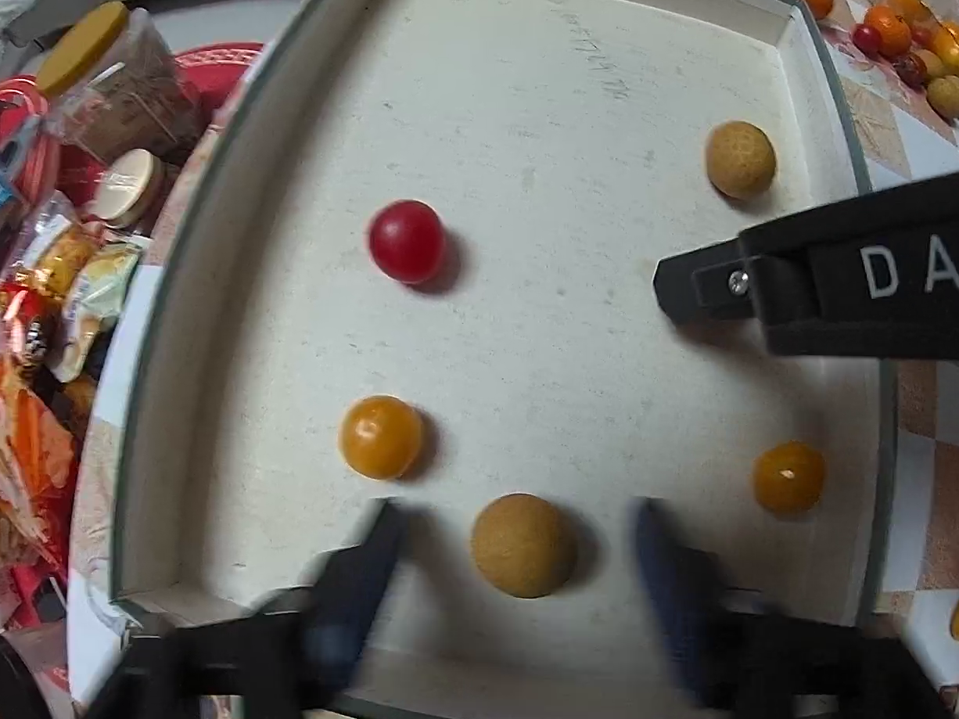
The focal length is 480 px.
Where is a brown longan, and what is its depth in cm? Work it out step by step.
Location: (523, 544)
Edges: (477, 569), (567, 524)
Span in pixels = √((567 − 477)² + (569 − 524)²) = 101 px
Physical span ≈ 2.4 cm
Depth = focal length × physical span / span in pixels = 480 × 2.4 / 101 = 11.4 cm
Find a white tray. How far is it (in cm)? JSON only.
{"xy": [199, 334], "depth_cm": 12.2}
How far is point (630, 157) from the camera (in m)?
0.153
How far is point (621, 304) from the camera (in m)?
0.142
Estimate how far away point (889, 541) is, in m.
0.134
